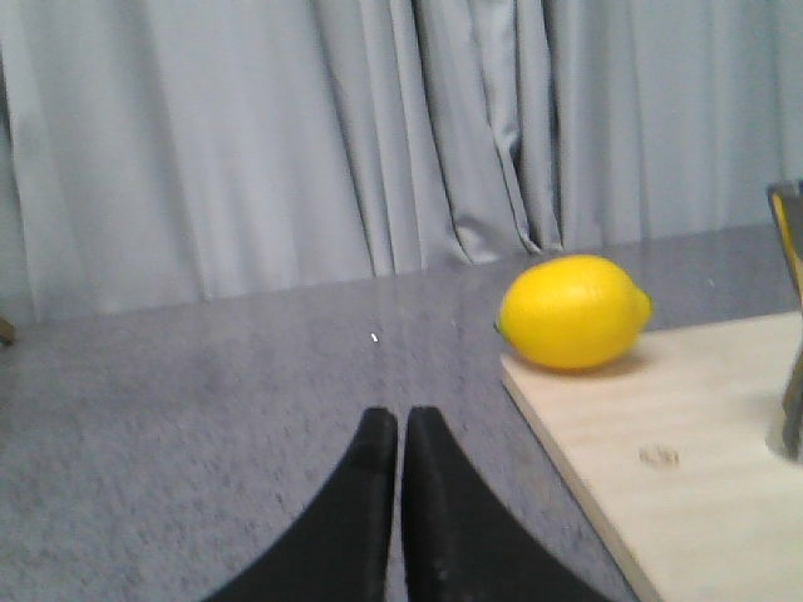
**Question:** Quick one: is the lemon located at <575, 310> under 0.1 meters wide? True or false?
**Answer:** true

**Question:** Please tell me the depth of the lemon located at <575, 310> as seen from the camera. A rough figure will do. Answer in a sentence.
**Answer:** From the lens, the lemon located at <575, 310> is about 0.35 meters away.

